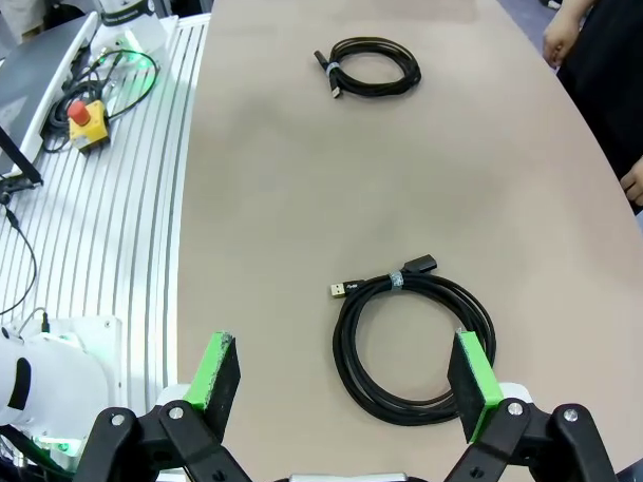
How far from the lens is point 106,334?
1.602 feet

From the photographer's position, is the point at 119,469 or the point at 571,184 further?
the point at 571,184

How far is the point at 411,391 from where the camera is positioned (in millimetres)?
329

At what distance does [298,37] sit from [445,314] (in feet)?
1.606

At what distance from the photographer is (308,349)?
13.80 inches

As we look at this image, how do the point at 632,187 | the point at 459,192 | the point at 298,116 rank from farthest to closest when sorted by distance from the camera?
the point at 632,187 → the point at 298,116 → the point at 459,192

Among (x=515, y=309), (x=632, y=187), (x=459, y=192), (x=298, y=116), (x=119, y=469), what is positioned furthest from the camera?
(x=632, y=187)

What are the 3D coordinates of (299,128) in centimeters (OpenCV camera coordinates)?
(-2.9, -14.5, 47.5)

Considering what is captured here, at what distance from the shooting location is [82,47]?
0.820 metres

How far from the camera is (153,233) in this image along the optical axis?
0.579 meters

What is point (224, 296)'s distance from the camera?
1.234ft

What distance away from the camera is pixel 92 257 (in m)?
0.561

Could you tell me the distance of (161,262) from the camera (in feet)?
1.826

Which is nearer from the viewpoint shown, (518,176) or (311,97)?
(518,176)

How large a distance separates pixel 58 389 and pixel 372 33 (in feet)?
2.293

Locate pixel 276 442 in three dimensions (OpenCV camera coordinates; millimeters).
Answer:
(-42, 182, 311)

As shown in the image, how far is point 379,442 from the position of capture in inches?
12.15

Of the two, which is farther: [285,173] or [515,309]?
[285,173]

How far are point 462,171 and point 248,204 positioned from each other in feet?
0.847

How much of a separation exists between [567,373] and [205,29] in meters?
1.031

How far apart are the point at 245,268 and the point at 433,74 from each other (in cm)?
39.6

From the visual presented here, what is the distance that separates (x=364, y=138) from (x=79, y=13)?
75.78 inches

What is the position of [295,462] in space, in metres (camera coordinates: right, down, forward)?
(-0.024, 0.198, 0.302)
